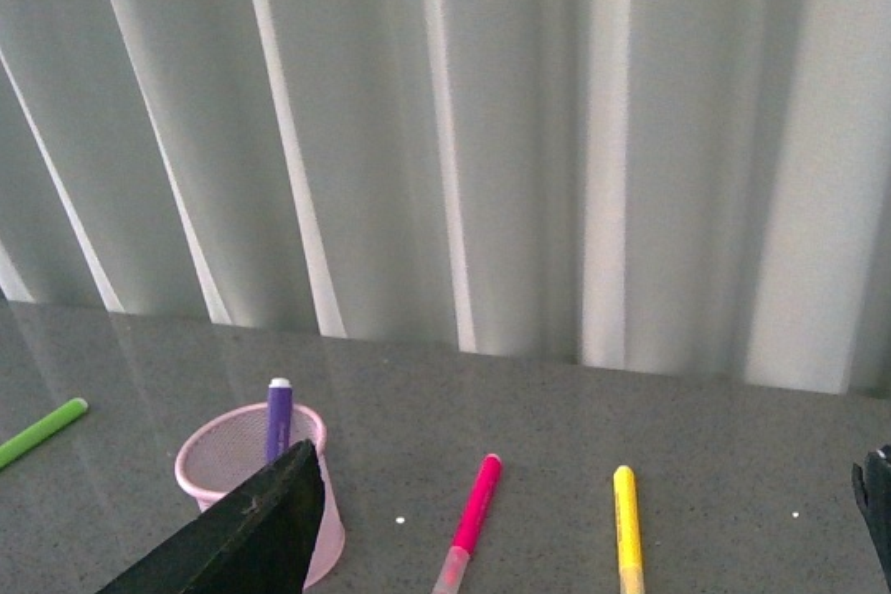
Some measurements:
[request] Are my finger tips less than 20 in off from the pink pen at (444, 593)?
1. No 2. Yes
[reply] 2
[request] Are my finger tips less than 9 in off from the purple pen at (279, 406)?
1. No 2. Yes
[reply] 1
